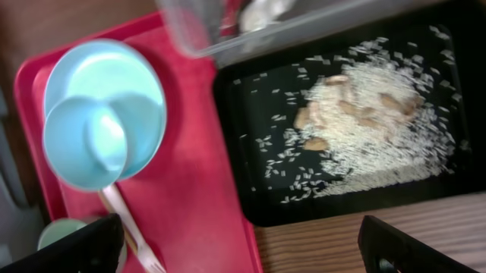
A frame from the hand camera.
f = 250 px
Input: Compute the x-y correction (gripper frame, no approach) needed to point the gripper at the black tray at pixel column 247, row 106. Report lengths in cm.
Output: To center the black tray at pixel column 247, row 106 on the tool axis, the gripper moves 0.6 cm right and 2.3 cm down.
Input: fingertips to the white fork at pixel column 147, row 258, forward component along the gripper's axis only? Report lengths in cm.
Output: The fingertips would draw even with the white fork at pixel column 147, row 258 after a forward move of 17.2 cm.
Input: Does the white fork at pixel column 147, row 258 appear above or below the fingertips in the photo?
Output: In the photo, the white fork at pixel column 147, row 258 is below the fingertips.
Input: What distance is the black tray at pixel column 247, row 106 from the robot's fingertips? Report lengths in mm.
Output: The separation between the fingertips and the black tray at pixel column 247, row 106 measures 224 mm.
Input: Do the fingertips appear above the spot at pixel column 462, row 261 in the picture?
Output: Yes.
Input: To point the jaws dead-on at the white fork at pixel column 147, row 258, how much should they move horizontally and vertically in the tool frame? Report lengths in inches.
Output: To center the white fork at pixel column 147, row 258 on the tool axis, the gripper moves 5.3 in left and 9.2 in down.
